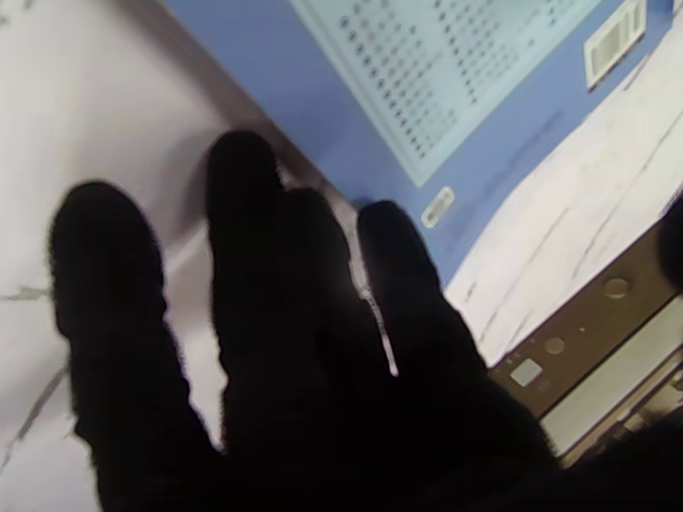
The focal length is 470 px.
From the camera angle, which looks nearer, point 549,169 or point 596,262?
point 549,169

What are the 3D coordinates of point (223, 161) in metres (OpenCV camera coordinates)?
(-0.027, -0.022, 0.110)

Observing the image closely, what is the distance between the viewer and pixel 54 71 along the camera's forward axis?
3.40 inches

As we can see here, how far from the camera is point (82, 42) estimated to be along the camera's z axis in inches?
3.40

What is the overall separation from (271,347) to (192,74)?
0.061 m

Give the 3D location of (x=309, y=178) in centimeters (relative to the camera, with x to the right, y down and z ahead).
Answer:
(-0.9, -2.2, 13.5)

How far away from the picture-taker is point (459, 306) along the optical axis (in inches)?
9.52

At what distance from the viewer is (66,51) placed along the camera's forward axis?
0.282 ft

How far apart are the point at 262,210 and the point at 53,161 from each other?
0.043 m

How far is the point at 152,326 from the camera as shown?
0.091m

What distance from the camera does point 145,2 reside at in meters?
0.089

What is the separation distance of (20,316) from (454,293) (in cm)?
18.0

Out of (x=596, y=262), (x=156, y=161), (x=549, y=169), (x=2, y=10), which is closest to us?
(x=2, y=10)

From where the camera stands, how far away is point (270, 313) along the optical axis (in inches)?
3.65

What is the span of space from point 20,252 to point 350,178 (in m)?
0.081

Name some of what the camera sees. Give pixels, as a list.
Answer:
- book [460,58]

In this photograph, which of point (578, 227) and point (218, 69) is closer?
point (218, 69)

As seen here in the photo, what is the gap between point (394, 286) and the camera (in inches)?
4.66
